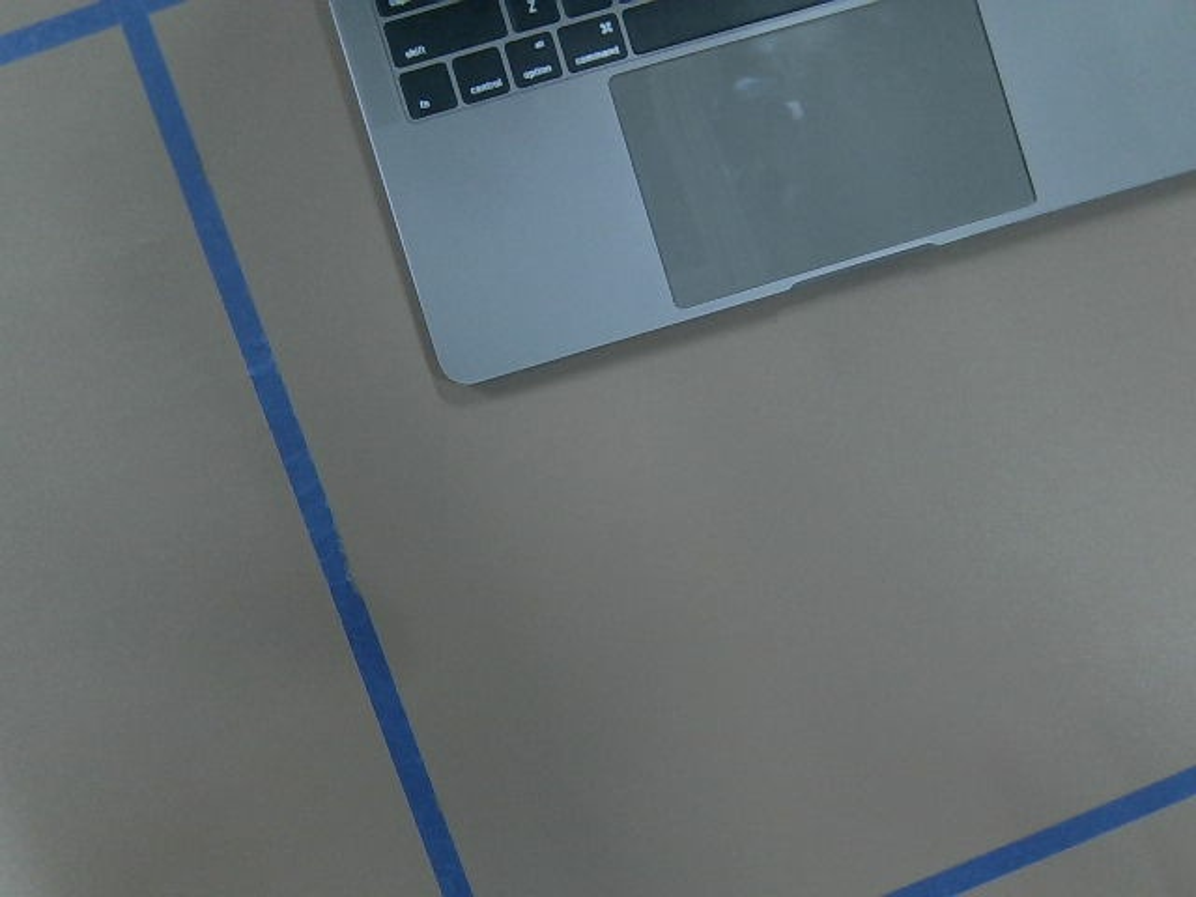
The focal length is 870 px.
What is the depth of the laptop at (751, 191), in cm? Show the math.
Real size ≈ 26.6 cm
Opposite edges: (385, 191), (1116, 191)
Apparent size = 1116 − 385 = 731 px
Distance from the camera = focal length × real size ÷ apparent size = 870 × 26.6 ÷ 731 = 31.7 cm
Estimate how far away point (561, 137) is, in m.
0.31
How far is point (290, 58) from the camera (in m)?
0.31
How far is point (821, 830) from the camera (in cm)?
31.5
